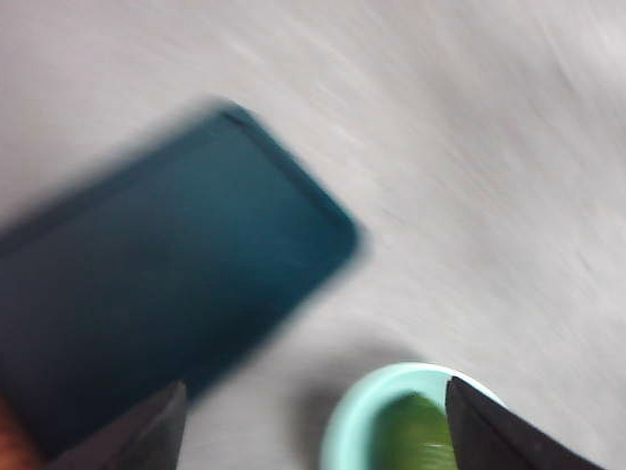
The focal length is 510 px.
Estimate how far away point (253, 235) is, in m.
0.357
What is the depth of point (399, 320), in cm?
36.2
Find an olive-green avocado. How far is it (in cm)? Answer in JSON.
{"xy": [422, 467], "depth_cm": 28.3}
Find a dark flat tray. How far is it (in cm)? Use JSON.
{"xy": [142, 283], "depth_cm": 32.7}
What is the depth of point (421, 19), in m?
0.477
